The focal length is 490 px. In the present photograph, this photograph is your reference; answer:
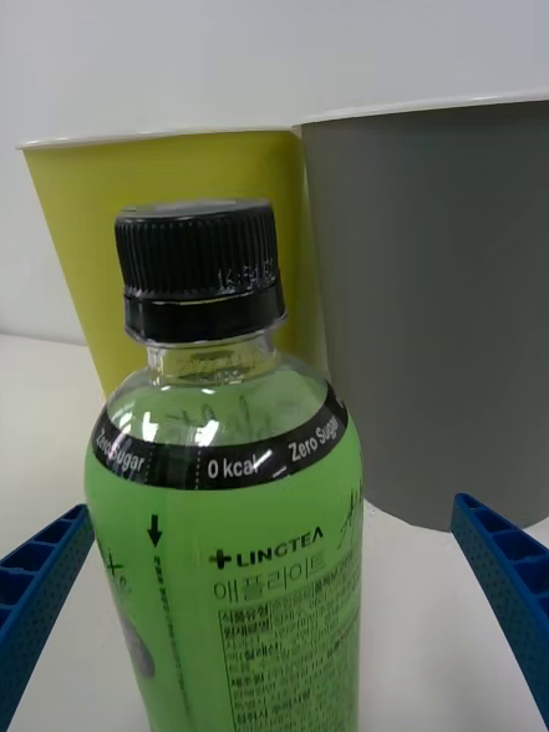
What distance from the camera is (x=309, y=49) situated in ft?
1.249

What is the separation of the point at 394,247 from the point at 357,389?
9.2cm

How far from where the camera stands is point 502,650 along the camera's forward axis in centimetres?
22.1

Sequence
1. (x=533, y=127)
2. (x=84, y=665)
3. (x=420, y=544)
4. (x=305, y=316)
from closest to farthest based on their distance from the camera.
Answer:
1. (x=533, y=127)
2. (x=84, y=665)
3. (x=420, y=544)
4. (x=305, y=316)

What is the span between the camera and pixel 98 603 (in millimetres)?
257

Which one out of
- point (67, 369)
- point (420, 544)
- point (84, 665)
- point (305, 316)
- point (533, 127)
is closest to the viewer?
point (533, 127)

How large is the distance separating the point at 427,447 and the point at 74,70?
0.475m

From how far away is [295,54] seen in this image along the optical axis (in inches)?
15.22

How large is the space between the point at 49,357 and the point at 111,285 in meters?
0.330

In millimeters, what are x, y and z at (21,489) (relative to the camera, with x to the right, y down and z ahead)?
(-186, 91, 354)

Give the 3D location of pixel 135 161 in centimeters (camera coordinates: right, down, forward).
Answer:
(-7.7, -11.3, 26.9)

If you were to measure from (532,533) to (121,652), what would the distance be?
0.778 ft

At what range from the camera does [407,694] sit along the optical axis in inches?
8.08

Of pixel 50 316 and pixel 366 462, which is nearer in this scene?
pixel 366 462

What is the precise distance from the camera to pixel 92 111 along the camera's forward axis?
0.480 metres

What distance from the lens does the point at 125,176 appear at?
0.897 ft

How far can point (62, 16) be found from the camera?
452 mm

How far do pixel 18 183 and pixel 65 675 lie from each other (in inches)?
20.76

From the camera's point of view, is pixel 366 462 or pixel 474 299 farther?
pixel 366 462

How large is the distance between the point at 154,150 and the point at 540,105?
0.610 ft

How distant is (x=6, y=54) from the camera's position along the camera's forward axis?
492 millimetres

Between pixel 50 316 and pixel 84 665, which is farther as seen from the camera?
pixel 50 316

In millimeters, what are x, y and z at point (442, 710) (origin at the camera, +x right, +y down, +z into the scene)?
(70, 143, 199)
